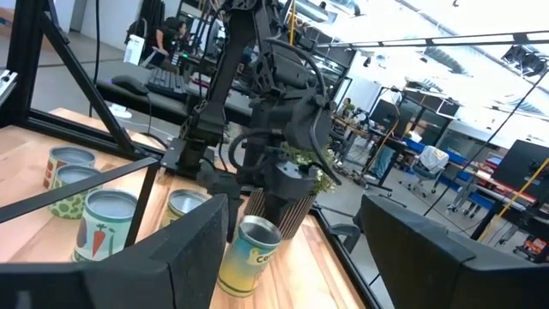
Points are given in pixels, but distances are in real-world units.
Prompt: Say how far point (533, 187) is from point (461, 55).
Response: It's about 2.99 m.

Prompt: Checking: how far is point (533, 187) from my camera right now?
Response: About 2.13 m from the camera.

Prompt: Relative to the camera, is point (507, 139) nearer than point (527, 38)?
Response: no

